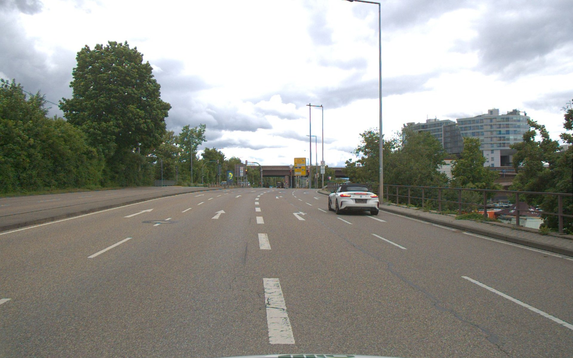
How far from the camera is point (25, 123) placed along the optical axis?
36.0 metres

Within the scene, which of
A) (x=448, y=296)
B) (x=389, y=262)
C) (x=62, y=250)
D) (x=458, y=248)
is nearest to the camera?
(x=448, y=296)

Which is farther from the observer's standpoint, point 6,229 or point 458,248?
point 6,229

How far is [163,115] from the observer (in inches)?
2206

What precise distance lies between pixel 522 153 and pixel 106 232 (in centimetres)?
1253

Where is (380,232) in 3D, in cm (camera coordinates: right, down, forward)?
(262, 158, 1413)

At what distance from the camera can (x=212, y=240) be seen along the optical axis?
11.8 metres

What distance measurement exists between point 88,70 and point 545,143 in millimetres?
49611

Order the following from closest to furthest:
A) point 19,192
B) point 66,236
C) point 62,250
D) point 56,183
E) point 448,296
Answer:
1. point 448,296
2. point 62,250
3. point 66,236
4. point 19,192
5. point 56,183

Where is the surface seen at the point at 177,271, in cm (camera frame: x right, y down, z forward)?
(-183, 148, 779)

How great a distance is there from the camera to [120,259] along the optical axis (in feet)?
29.2

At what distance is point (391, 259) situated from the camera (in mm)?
9409

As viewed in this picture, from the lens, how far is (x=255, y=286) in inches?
272

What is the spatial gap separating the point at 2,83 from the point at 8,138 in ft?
15.1

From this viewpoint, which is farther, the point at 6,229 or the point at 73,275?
the point at 6,229

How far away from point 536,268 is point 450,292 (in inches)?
113

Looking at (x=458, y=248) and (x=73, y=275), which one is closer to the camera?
(x=73, y=275)

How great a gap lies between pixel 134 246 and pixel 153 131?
155 ft

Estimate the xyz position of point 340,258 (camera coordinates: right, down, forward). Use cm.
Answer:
(95, 153, 939)

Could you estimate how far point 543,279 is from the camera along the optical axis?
776cm

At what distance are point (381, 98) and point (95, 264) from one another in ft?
71.5

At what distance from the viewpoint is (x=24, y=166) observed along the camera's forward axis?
34409 millimetres

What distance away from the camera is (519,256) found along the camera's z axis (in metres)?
10.0
